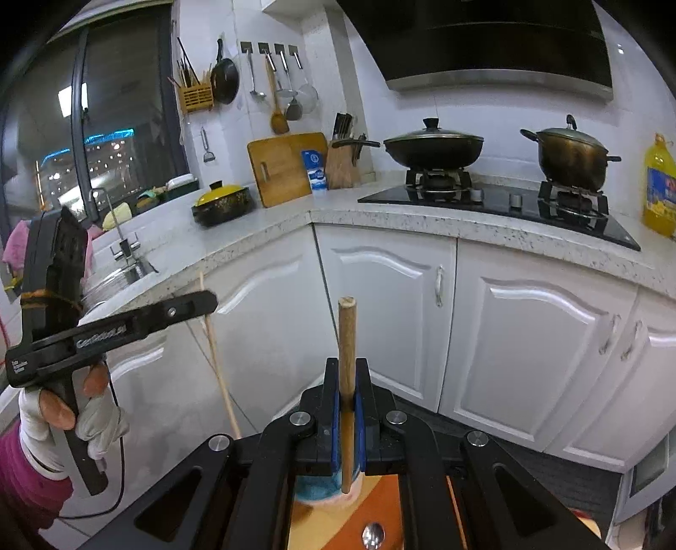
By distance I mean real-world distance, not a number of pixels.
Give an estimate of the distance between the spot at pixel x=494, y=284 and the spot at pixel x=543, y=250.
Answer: The distance is about 147 millimeters.
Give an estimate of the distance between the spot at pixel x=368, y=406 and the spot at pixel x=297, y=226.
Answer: The distance is about 695 millimeters.
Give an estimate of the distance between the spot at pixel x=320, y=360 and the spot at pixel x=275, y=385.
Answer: The distance is about 219 millimeters.
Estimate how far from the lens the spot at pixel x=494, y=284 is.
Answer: Approximately 498 millimeters.
